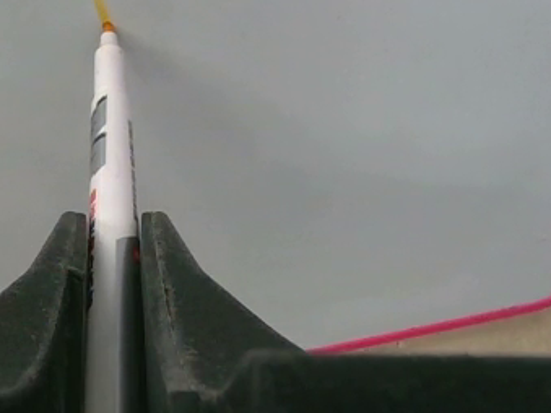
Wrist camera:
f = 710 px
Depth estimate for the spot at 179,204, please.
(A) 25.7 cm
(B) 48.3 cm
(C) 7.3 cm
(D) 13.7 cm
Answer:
A
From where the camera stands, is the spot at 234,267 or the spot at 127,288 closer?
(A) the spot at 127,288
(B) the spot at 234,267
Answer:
A
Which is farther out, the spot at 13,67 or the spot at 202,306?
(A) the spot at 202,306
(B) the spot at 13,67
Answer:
B
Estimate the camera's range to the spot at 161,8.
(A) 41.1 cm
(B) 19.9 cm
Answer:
B
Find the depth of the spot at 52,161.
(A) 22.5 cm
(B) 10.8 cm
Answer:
A
